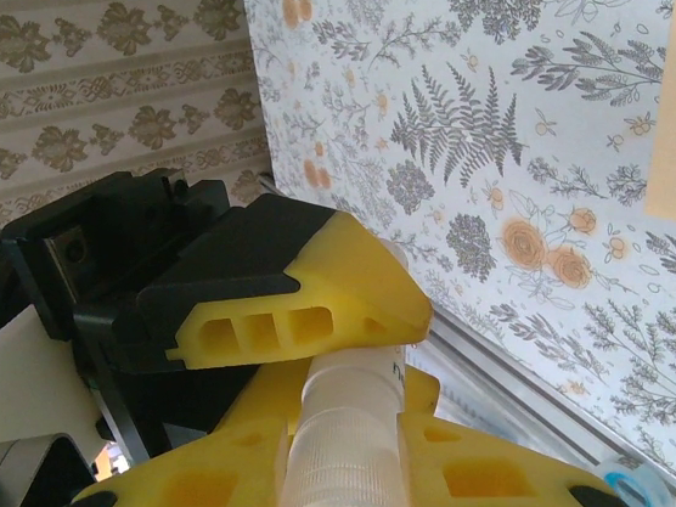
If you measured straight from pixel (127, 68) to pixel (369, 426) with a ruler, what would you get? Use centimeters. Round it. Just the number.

73

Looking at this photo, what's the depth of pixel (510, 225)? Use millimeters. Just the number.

365

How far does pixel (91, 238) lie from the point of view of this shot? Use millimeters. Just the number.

130

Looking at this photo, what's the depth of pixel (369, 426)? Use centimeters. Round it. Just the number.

9

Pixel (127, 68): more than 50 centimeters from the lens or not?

yes

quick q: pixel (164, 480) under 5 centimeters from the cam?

no

